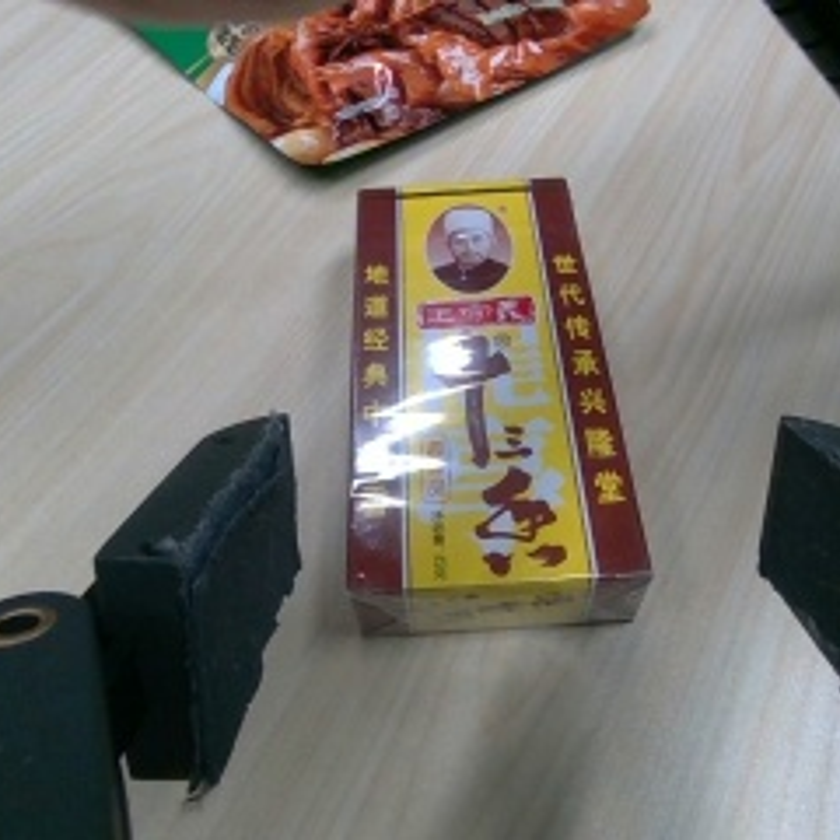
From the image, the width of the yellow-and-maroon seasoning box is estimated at 57 mm.
